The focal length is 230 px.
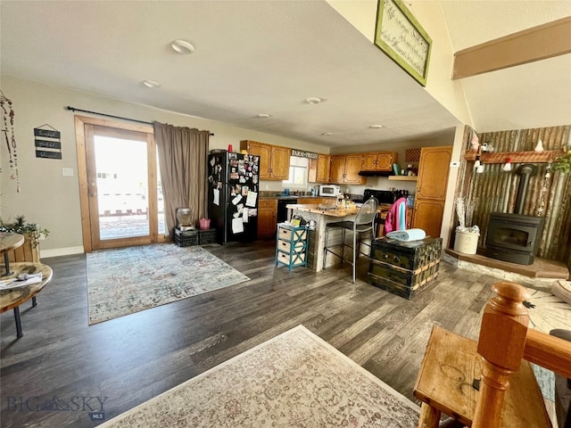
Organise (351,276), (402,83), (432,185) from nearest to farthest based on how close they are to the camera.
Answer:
(402,83)
(351,276)
(432,185)

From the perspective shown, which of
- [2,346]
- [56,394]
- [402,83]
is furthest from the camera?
[402,83]

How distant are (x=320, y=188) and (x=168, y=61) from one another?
4818 mm

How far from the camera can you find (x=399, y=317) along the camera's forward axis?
2295 mm

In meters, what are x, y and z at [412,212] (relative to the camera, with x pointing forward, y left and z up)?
(4.82, -2.64, 0.03)

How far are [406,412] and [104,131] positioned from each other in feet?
16.1

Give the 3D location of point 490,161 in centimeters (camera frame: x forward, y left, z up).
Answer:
(397, -351, 89)

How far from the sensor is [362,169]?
5945 mm

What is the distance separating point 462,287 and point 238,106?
4064 millimetres

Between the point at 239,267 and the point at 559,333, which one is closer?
the point at 559,333

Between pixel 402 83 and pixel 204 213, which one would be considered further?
pixel 204 213

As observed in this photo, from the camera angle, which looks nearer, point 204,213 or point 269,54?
point 269,54

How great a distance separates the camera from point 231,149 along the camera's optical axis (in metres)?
4.61

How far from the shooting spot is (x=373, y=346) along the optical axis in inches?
73.8

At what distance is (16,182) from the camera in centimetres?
306

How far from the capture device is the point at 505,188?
400cm

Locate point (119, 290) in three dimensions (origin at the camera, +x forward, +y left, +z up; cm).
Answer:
(256, 183, -84)

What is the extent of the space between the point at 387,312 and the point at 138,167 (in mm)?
4366

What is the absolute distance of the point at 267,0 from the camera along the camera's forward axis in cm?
143

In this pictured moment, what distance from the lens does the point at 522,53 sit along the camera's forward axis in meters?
2.54

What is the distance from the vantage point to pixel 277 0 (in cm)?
142

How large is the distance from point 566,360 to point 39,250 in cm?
483

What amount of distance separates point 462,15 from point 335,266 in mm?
3416
